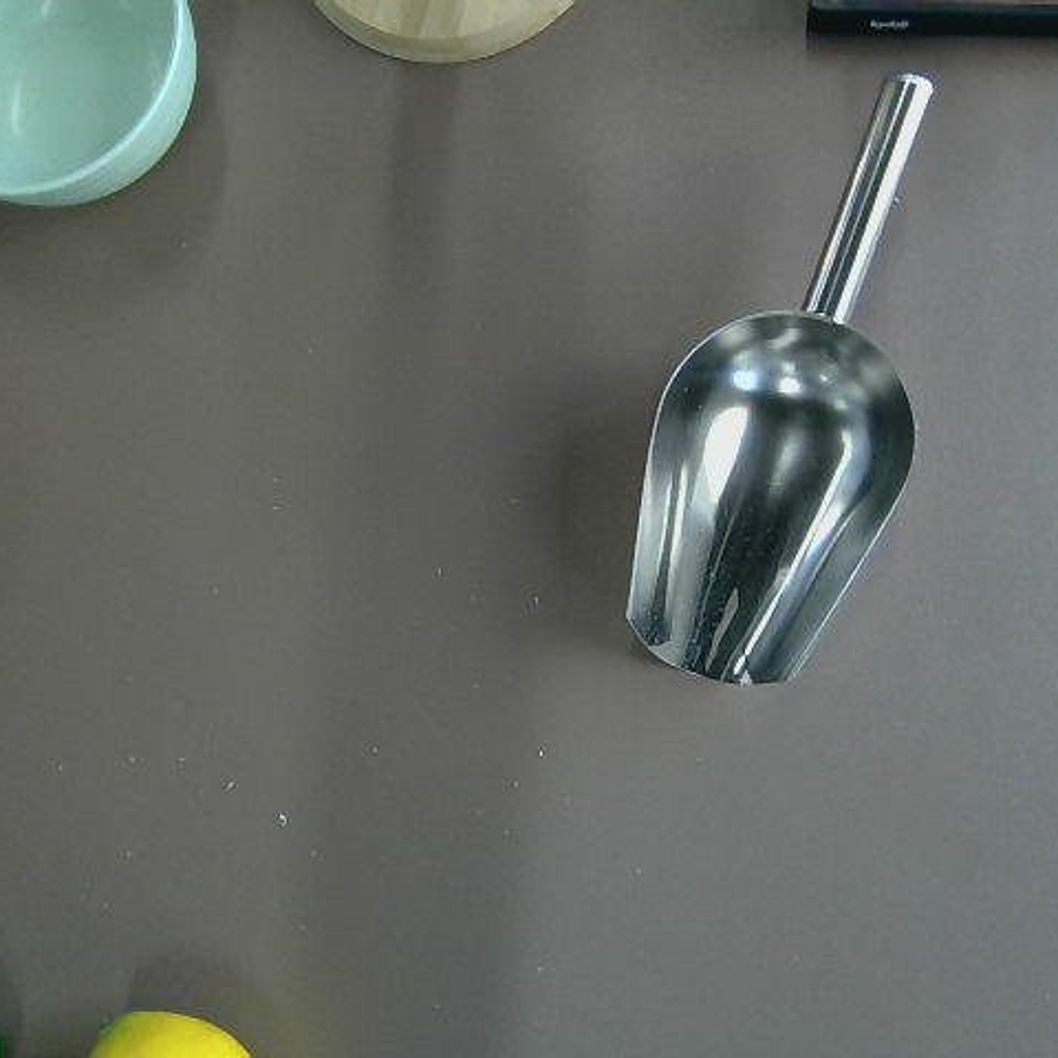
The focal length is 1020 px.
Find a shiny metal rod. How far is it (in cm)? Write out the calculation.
Position in the image: (851, 243)
Edge pixels: (825, 315), (913, 75)
Size in pixels = √((913 − 825)² + (315 − 75)²) = 256 px
Actual size ≈ 9.2 cm
Distance = focal length × actual size / size in pixels = 1020 × 9.2 / 256 = 36.7 cm
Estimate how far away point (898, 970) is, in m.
0.408
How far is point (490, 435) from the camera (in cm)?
44.1
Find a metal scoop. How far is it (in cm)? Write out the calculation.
Position in the image: (783, 430)
Edge pixels: (697, 347), (906, 400)
Size in pixels = √((906 − 697)² + (400 − 347)²) = 216 px
Actual size ≈ 8.1 cm
Distance = focal length × actual size / size in pixels = 1020 × 8.1 / 216 = 38.2 cm
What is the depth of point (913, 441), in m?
0.384
